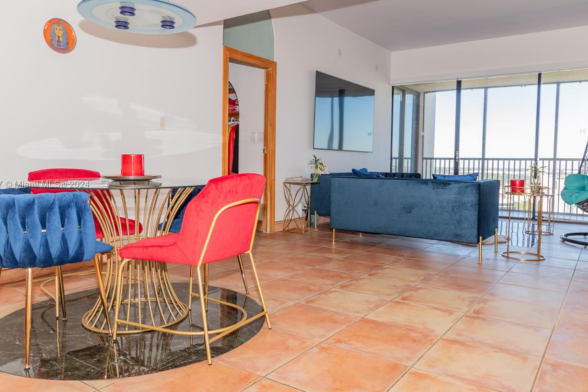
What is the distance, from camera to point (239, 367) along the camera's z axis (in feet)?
6.39

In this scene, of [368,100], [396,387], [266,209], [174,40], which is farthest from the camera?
[368,100]

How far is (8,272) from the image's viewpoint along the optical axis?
3.28 m

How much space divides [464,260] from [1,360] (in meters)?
3.68

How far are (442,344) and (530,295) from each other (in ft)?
4.08

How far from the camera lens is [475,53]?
24.7 ft

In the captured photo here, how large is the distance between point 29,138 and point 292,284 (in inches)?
90.1

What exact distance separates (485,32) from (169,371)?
23.6 ft

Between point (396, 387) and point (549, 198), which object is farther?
point (549, 198)

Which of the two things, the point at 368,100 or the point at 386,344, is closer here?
the point at 386,344

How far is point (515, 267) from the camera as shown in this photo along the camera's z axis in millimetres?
3904

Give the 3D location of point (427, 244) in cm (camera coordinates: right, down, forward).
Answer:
(152, 55, 496)

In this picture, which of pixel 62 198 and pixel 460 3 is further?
pixel 460 3

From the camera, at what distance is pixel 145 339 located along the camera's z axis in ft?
7.39

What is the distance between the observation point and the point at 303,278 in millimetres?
3417

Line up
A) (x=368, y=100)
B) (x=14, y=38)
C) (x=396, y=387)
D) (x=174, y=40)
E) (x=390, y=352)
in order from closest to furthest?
(x=396, y=387) → (x=390, y=352) → (x=14, y=38) → (x=174, y=40) → (x=368, y=100)

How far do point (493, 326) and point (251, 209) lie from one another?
151 centimetres

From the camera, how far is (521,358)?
2049 millimetres

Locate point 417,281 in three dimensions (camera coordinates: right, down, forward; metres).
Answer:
(0.96, 0.66, 3.38)

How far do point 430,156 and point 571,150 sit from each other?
2311mm

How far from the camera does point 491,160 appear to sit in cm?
797

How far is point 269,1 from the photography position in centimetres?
358

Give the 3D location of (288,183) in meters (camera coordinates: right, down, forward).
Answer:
(-0.07, -0.17, 5.67)
